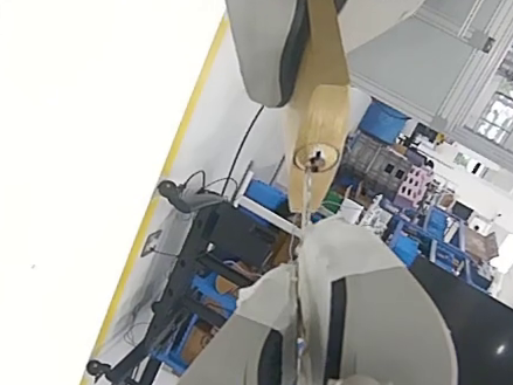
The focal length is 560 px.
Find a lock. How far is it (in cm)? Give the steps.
Position in the image: (323, 110)
Opposite edges: (286, 108), (349, 108)
Size in pixels = 349 - 286 = 63 px
True size ~ 1.5 cm
Depth = focal length * true size / size in pixels = 560 * 1.5 / 63 = 13.3 cm
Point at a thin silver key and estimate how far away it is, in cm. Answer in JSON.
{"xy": [310, 197], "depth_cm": 14.4}
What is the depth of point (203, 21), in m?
0.468
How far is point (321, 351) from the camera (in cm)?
10.7
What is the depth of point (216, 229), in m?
2.428
